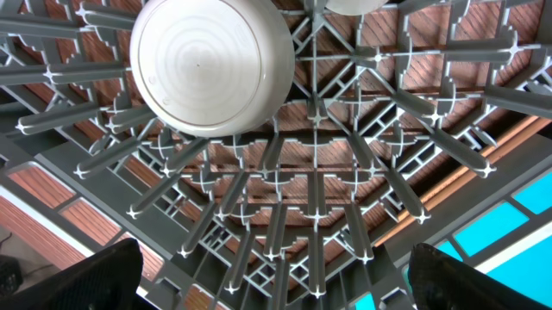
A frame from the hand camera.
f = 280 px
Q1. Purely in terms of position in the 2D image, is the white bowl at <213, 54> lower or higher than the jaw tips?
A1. higher

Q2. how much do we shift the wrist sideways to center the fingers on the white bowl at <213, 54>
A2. left 3.9 cm

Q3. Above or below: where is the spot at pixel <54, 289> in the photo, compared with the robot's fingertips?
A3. below

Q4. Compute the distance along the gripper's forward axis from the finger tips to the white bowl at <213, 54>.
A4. 11.3 cm

